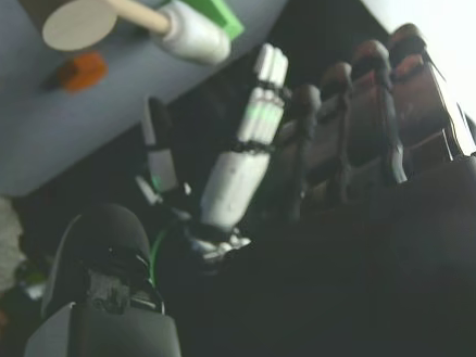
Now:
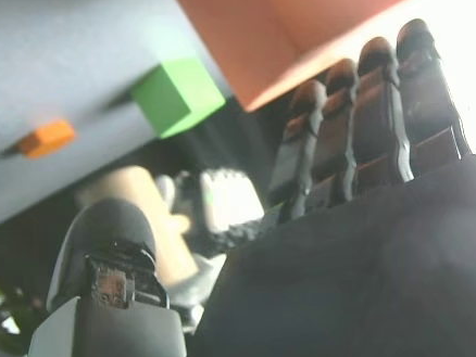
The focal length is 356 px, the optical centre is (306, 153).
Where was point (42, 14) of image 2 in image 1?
out of view
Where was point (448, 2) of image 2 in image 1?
out of view
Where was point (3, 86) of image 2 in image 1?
out of view
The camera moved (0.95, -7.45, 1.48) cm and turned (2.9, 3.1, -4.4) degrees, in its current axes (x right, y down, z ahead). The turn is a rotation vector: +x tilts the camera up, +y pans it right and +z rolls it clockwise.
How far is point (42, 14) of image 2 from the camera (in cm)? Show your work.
In image 1: out of view, so can't triangulate
Depth by eye ~ 19.0 cm
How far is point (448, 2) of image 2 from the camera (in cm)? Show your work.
In image 1: out of view, so can't triangulate
Depth by eye ~ 65.1 cm
